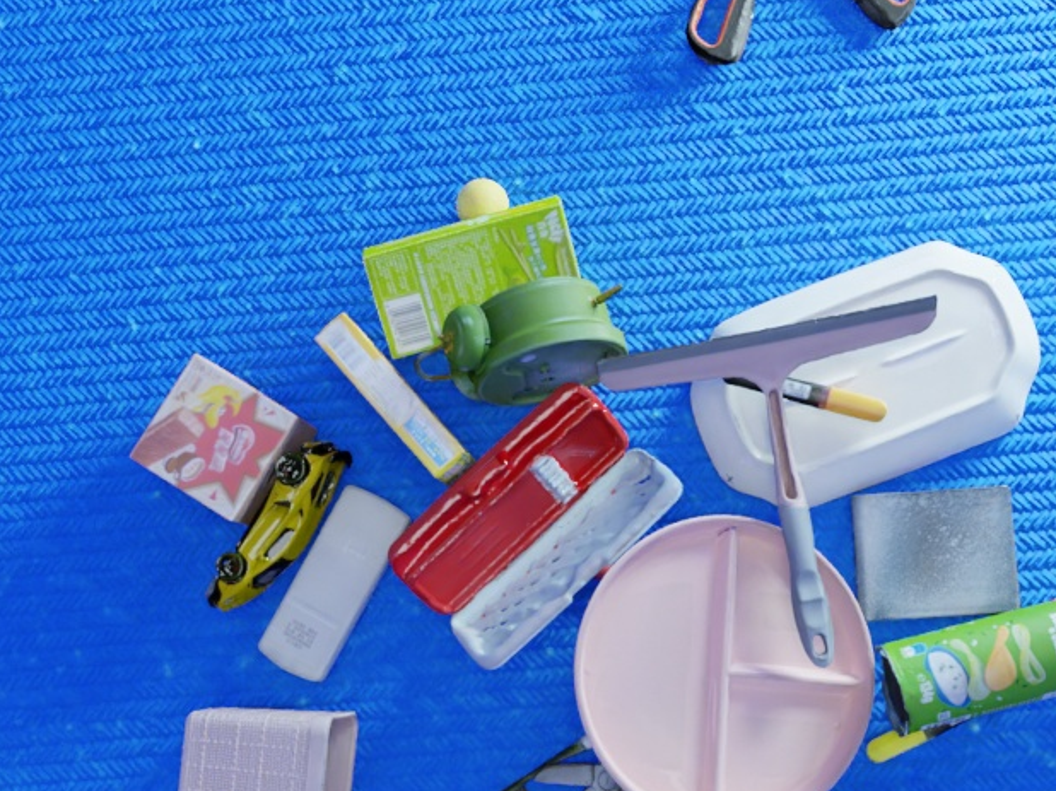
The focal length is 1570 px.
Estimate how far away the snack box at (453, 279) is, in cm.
119.2
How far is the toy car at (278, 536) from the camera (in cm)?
118.4
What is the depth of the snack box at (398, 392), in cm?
117.5
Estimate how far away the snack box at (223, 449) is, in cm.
118.7
